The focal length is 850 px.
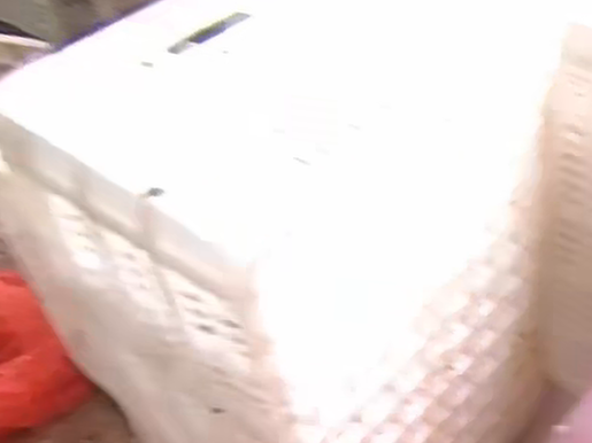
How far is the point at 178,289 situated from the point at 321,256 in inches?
4.06

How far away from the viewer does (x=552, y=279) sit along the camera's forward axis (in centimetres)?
83.4

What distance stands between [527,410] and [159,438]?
0.403 m

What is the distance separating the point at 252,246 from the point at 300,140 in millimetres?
93

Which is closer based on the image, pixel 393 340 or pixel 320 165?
pixel 320 165

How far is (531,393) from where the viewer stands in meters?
0.927

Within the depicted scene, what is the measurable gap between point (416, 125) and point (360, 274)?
116 mm

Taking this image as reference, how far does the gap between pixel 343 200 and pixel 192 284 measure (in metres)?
0.117

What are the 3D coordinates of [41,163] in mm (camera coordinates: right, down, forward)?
(-180, -41, 659)

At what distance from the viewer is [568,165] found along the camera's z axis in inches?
29.99

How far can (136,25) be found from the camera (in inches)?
29.77

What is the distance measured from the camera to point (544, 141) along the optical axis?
0.739 m

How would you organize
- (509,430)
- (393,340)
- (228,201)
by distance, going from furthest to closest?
(509,430) → (393,340) → (228,201)

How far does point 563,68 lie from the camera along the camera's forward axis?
0.684 m

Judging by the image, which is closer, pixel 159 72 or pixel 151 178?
pixel 151 178

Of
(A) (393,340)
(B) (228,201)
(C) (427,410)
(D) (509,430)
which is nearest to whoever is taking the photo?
(B) (228,201)

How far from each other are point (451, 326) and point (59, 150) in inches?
13.54

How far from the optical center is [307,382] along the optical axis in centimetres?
61.7

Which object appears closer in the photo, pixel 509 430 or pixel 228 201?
pixel 228 201

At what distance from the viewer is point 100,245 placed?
66.5 cm

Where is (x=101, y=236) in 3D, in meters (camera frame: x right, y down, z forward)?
(-0.139, 0.013, 0.657)

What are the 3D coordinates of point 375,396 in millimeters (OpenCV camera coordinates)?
(66, 146, 696)

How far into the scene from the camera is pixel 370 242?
0.618 meters
